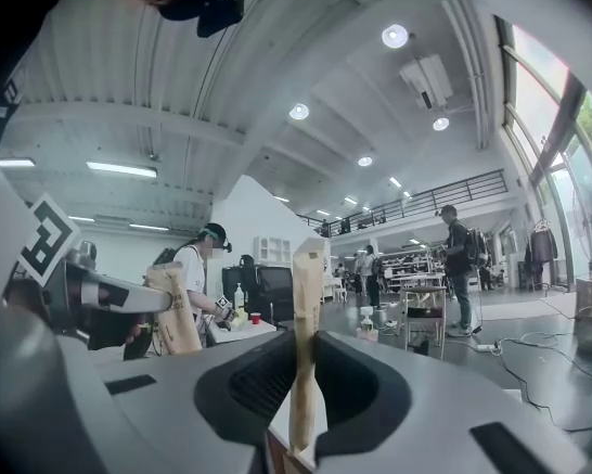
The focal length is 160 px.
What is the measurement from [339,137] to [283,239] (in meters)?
4.453

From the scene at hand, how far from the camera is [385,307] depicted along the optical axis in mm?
3252

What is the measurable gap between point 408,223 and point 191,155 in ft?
20.089

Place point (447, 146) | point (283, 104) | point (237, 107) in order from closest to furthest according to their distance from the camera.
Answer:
point (283, 104) → point (237, 107) → point (447, 146)

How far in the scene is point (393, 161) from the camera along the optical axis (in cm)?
561.8

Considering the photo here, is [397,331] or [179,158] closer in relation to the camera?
[397,331]

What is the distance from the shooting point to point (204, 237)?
118.0 cm

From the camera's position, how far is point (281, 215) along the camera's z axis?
481.1 centimetres

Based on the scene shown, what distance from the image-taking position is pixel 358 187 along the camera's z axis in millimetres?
7113

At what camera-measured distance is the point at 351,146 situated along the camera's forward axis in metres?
5.978

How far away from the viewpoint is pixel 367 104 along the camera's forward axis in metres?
4.063

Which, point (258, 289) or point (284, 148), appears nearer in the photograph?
point (258, 289)

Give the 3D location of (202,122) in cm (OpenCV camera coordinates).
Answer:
(-112.3, -136.7, 161.1)

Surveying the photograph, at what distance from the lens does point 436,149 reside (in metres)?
4.216

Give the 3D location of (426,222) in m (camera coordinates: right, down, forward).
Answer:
(4.243, -0.532, 4.403)

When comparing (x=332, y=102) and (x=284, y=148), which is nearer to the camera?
(x=332, y=102)

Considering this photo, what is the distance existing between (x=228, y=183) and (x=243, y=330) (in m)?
2.317

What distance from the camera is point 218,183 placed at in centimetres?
288.7

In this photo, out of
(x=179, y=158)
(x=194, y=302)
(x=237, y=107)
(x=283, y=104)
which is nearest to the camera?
(x=194, y=302)

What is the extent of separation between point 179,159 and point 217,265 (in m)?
1.918

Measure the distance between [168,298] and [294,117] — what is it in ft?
16.302

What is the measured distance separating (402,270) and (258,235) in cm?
499.7

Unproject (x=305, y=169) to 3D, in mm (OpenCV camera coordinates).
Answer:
(390, -3077, 7214)
